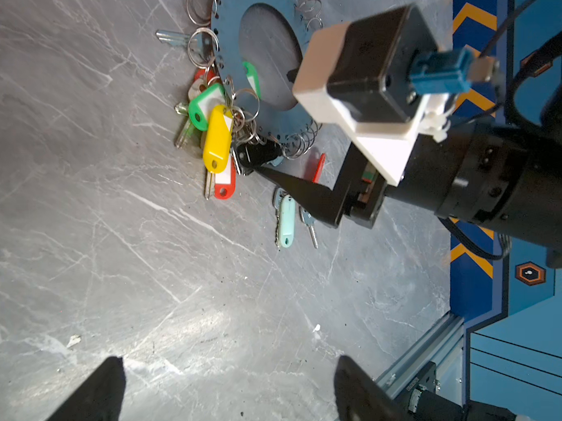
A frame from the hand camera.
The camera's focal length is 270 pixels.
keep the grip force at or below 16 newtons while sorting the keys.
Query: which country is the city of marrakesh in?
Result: morocco
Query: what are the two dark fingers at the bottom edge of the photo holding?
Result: nothing, they're empty
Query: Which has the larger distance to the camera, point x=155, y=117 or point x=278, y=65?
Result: Point x=278, y=65
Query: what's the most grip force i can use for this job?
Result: you can use up to 16 newtons of grip force.
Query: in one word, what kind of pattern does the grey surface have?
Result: marbled
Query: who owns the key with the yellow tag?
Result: can't tell from the photo
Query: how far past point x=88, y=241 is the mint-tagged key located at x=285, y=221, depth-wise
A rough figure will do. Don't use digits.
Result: Five inches
